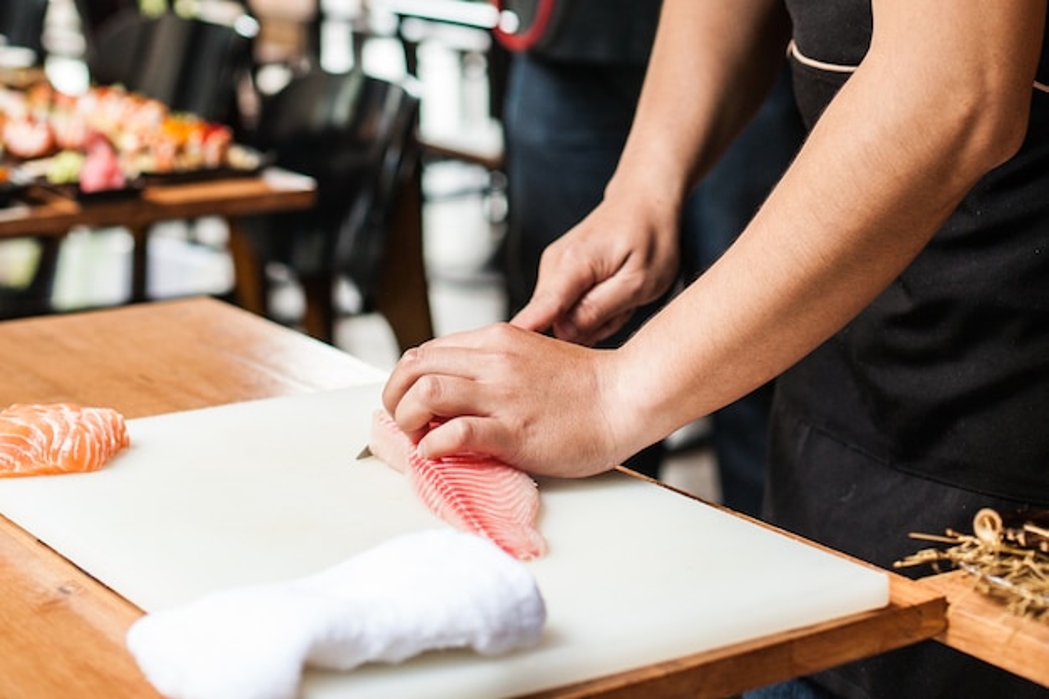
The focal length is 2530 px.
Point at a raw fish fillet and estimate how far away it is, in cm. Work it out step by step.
Location: (468, 490)
Endpoints: (372, 433), (545, 540)
Span in pixels = √((545 − 372)² + (540 − 433)²) = 203 px
Physical span ≈ 14.0 cm
Distance from the camera = focal length × physical span ÷ span in pixels = 2530 × 14.0 ÷ 203 = 174.5 cm
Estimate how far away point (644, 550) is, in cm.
168.9
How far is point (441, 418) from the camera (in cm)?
180.9
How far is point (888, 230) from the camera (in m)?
1.713
